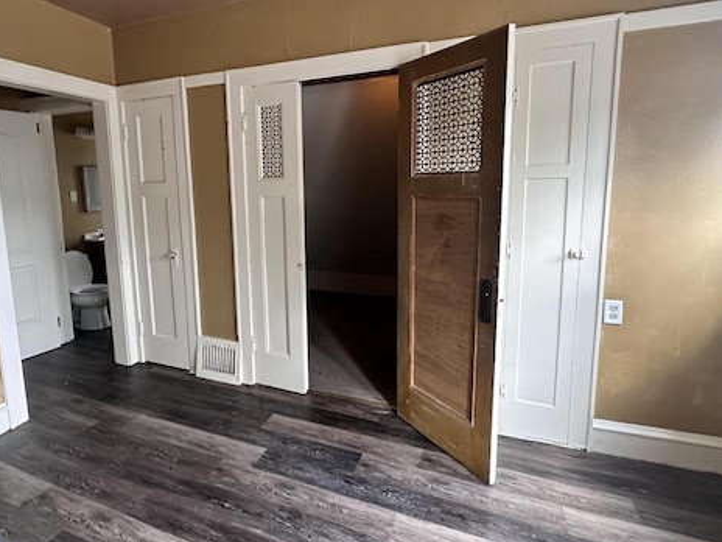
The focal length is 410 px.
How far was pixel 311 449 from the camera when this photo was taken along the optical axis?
7.45ft

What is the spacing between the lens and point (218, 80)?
8.36ft

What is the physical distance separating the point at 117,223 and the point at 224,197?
3.06 ft

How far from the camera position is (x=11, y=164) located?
294cm

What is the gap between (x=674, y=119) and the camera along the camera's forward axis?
1.97 metres

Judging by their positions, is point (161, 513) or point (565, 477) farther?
point (565, 477)

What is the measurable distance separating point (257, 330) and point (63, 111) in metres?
2.63

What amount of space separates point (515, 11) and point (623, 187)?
1023 mm

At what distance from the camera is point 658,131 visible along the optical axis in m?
1.99

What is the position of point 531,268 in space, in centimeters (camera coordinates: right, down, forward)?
(88, -3, 226)

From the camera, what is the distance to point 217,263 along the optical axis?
9.36ft

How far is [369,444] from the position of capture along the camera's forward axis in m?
2.34

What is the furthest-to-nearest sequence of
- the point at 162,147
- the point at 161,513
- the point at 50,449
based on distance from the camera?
the point at 162,147, the point at 50,449, the point at 161,513

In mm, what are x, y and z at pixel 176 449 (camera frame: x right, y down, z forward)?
(-1019, 961, 2207)

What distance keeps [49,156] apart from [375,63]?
3.02 m

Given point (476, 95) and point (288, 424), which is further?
point (288, 424)

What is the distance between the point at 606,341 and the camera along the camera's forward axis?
2262 millimetres

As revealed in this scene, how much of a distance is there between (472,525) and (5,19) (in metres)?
3.57

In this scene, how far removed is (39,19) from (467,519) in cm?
362

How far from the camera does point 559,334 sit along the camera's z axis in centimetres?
228

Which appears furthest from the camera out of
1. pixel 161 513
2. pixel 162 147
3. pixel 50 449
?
pixel 162 147

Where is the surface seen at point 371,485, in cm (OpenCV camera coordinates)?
(3, 100, 203)

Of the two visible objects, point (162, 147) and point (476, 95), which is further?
point (162, 147)
